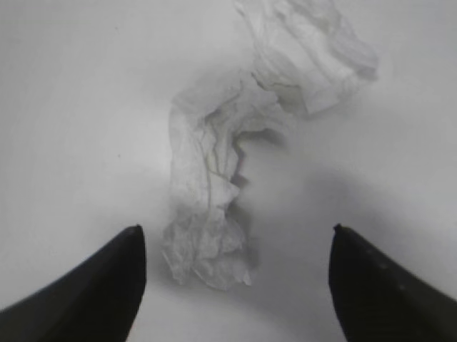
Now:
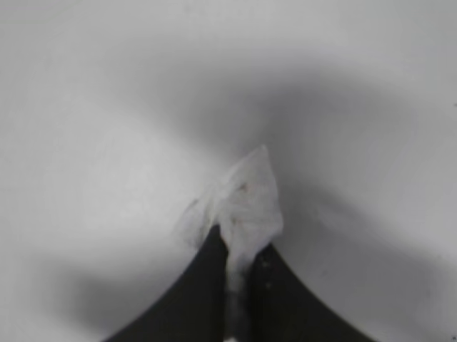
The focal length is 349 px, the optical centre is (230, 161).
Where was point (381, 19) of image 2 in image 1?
out of view
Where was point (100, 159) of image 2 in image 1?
out of view
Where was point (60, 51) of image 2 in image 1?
out of view
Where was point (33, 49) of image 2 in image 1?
out of view
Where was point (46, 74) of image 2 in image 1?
out of view
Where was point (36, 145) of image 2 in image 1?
out of view
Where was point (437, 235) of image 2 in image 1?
out of view
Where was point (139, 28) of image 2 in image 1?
out of view
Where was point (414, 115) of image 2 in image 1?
out of view
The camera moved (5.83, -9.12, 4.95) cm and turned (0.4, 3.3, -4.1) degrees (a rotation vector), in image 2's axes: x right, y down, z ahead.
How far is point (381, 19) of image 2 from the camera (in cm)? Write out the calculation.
Same point in image 1: out of view, so can't triangulate
Depth by eye: about 12.5 cm
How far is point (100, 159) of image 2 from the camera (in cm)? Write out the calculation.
Same point in image 1: out of view, so can't triangulate
Depth by eye: about 12.2 cm
